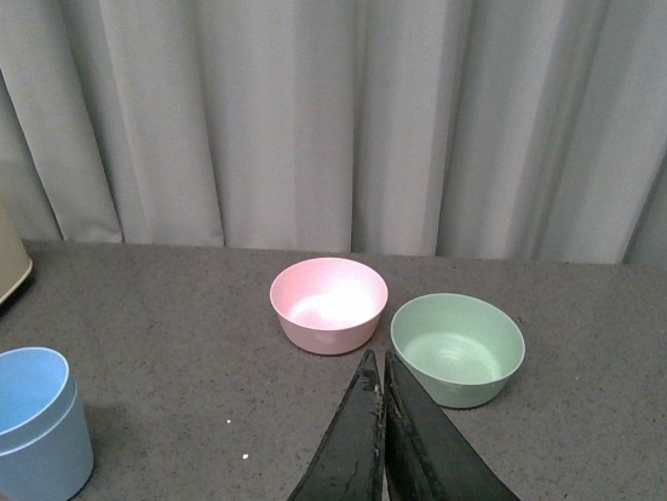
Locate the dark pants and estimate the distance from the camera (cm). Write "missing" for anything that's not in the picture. missing
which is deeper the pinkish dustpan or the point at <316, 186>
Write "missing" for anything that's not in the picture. missing
Estimate the real-world distance between the point at <647, 45> and the point at <234, 490>. (in cm) 58.6
